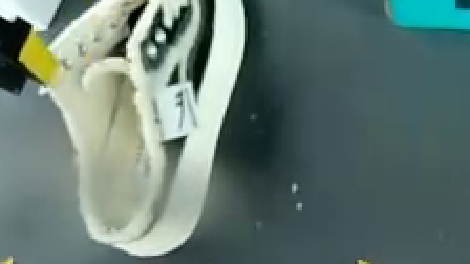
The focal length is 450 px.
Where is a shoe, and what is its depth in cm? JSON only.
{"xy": [147, 91], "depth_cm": 28.4}
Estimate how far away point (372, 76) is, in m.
0.294
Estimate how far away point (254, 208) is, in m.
0.291
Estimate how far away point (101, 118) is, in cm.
31.3
